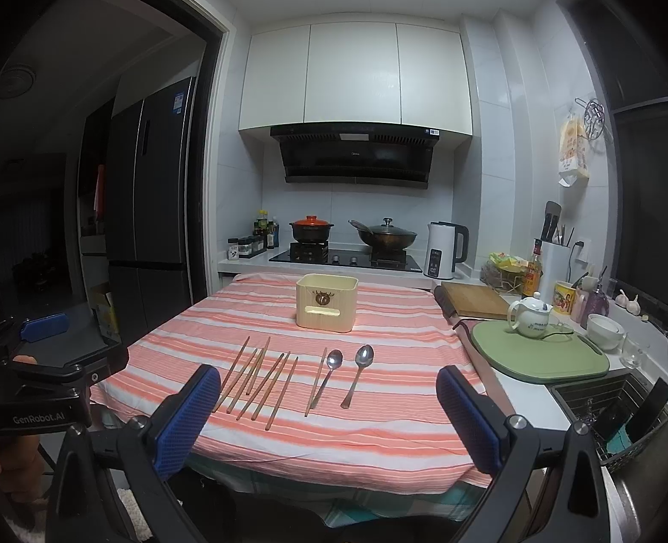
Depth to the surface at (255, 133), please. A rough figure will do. 137 centimetres
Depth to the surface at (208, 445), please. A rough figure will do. 30 centimetres
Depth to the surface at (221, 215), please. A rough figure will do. 123 centimetres
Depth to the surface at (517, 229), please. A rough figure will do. 101 centimetres
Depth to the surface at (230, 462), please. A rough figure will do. 30 centimetres
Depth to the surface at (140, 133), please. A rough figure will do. 109 centimetres
